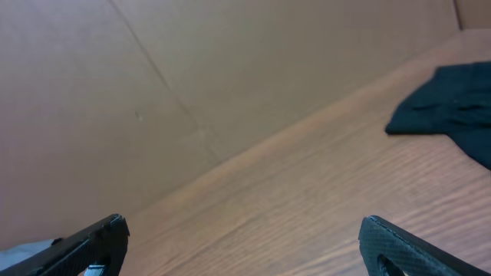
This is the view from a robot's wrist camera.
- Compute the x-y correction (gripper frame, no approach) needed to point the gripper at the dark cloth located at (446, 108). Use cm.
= right by 30.2 and down by 4.3
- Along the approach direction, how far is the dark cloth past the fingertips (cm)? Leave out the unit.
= 28.4
